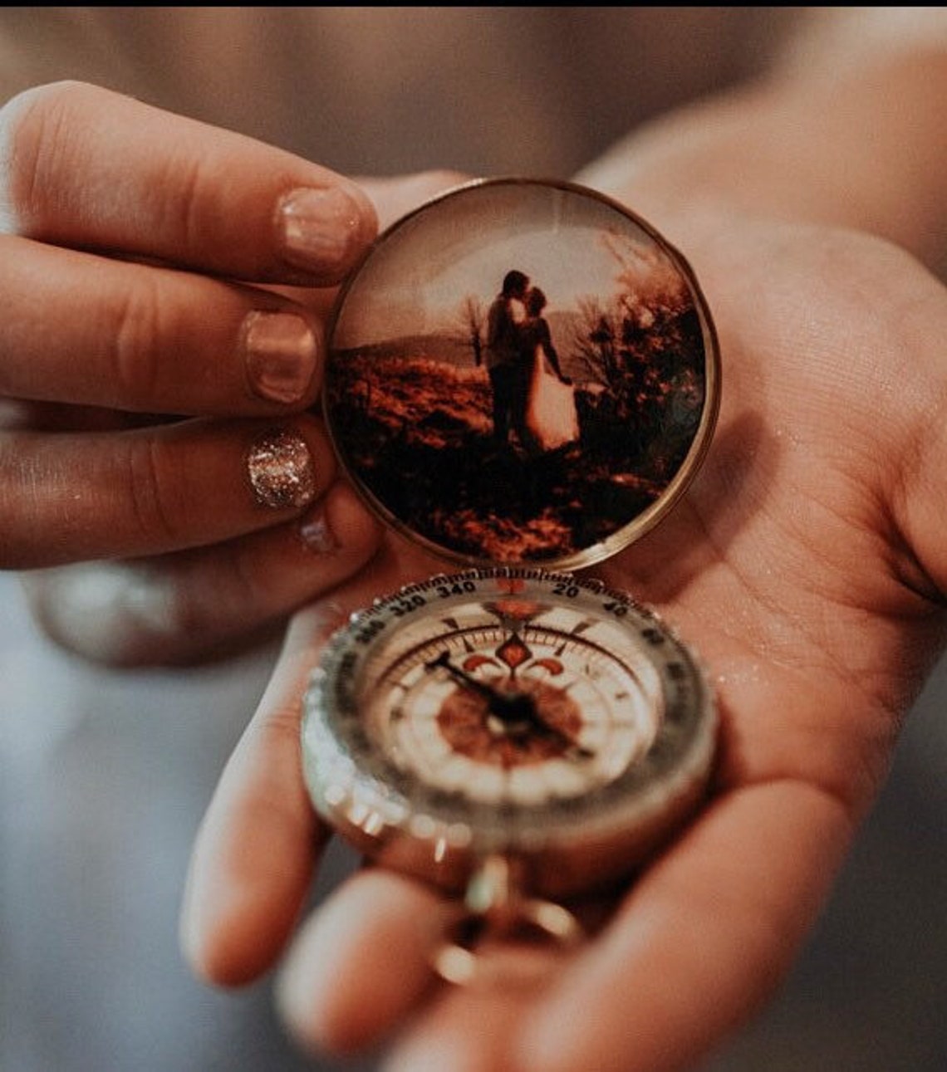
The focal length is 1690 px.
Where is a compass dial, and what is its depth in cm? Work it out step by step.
Location: (509, 725)
Endpoints: (306, 722), (712, 728)
Span in pixels = √((712 - 306)² + (728 - 722)²) = 406 px
Actual span ≈ 4.6 cm
Distance from the camera = focal length × actual span / span in pixels = 1690 × 4.6 / 406 = 19.1 cm
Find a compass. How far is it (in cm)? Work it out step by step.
Location: (522, 501)
Endpoints: (468, 978), (527, 184)
Span in pixels = √((527 - 468)² + (978 - 184)²) = 796 px
Actual span ≈ 9.8 cm
Distance from the camera = focal length × actual span / span in pixels = 1690 × 9.8 / 796 = 20.8 cm
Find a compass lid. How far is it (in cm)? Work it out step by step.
Location: (522, 374)
Endpoints: (326, 374), (718, 374)
Span in pixels = 718 - 326 = 392 px
Actual span ≈ 5.0 cm
Distance from the camera = focal length × actual span / span in pixels = 1690 × 5.0 / 392 = 21.6 cm
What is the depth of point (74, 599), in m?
0.26
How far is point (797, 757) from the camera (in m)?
0.19
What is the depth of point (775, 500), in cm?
21.9
